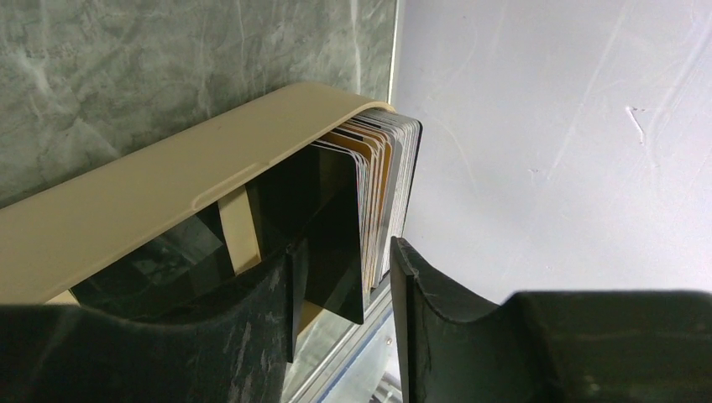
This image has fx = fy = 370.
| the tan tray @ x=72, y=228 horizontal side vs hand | left |
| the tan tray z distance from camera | 8.3 cm |
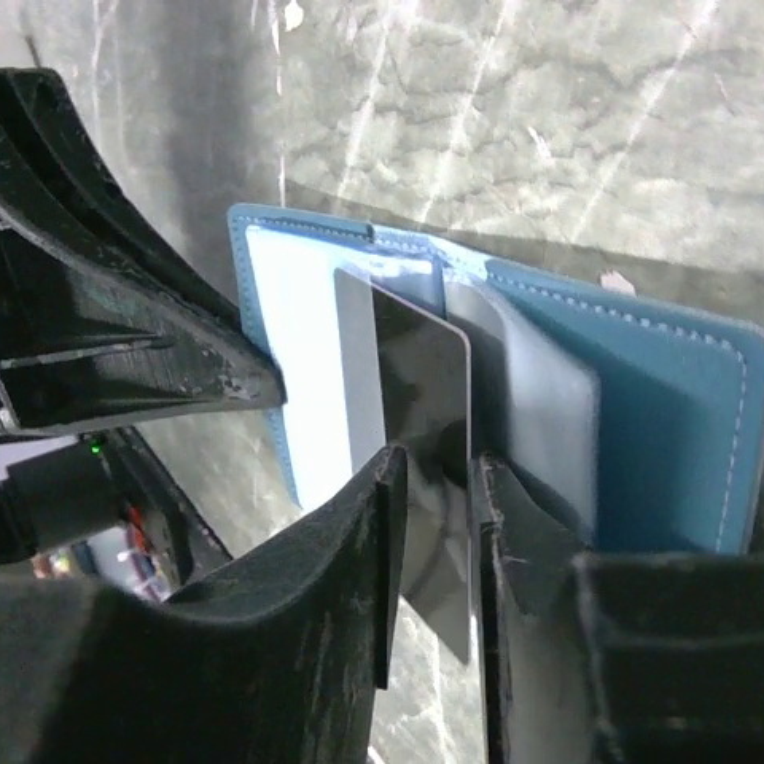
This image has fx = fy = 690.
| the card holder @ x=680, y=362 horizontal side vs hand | right |
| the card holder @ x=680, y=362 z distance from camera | 10.6 cm |
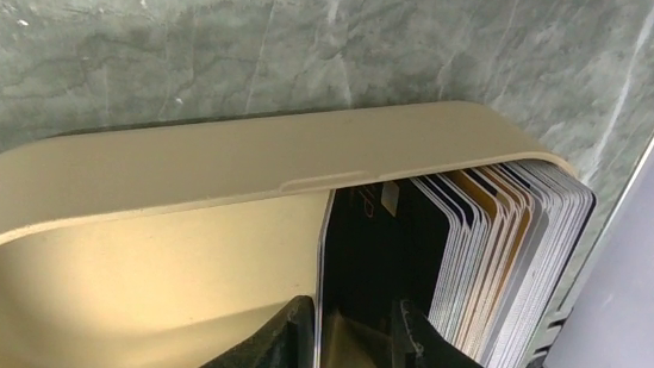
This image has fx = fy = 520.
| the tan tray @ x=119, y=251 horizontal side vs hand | left |
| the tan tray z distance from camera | 15.7 cm |
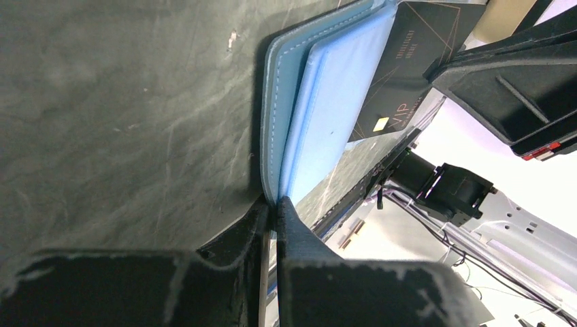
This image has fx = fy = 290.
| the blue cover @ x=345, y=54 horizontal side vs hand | right |
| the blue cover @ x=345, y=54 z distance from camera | 10.6 cm |
